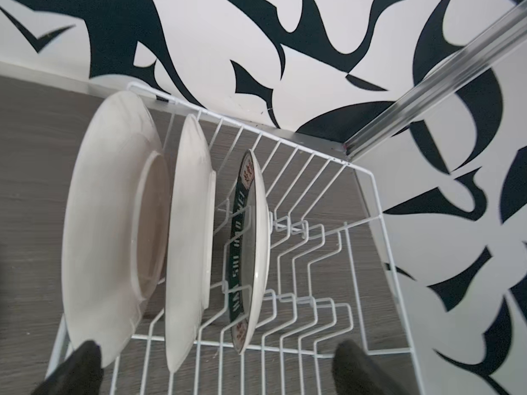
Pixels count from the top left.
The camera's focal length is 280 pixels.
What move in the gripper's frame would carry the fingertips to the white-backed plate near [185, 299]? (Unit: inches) 1.2 inches left, then 2.0 inches down, then 2.8 inches forward.
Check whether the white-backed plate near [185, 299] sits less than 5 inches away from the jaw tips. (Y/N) Y.
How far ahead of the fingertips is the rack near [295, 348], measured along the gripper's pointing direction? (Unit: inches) 6.9 inches.
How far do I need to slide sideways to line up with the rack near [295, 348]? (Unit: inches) 3.3 inches right.
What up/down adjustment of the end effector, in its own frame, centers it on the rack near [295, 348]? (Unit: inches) 9.2 inches down.
